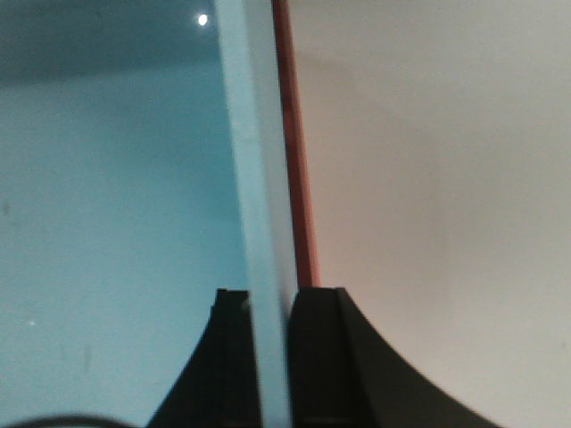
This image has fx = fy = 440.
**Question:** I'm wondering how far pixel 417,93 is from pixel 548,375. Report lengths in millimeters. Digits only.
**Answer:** 166

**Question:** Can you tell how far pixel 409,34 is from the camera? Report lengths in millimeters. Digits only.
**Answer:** 254

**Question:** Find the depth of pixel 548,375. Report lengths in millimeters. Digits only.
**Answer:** 233

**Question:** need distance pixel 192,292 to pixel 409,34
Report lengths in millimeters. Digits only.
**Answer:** 185

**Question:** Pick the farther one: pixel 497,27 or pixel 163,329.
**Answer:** pixel 497,27

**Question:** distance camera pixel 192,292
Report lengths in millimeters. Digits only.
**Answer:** 197

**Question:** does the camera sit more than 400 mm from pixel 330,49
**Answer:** no

